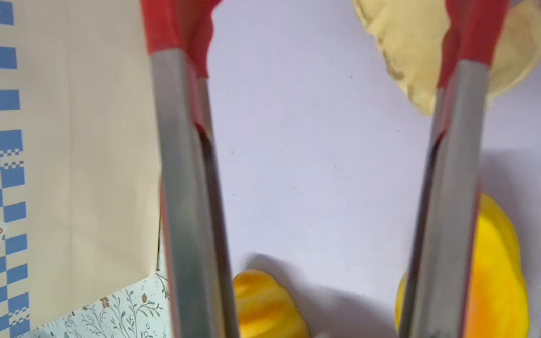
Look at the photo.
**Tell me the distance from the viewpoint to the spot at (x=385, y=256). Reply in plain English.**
Close to 0.214 m.

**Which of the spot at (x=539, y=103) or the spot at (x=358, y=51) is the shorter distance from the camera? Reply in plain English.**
The spot at (x=539, y=103) is the nearer one.

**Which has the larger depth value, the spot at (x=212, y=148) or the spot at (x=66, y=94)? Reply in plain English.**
the spot at (x=66, y=94)

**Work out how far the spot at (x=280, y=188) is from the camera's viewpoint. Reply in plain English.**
Somewhere near 0.253 m.

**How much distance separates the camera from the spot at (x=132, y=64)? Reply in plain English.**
The spot at (x=132, y=64) sits about 0.280 m away.

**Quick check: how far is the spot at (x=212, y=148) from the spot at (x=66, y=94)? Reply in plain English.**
approx 0.226 m

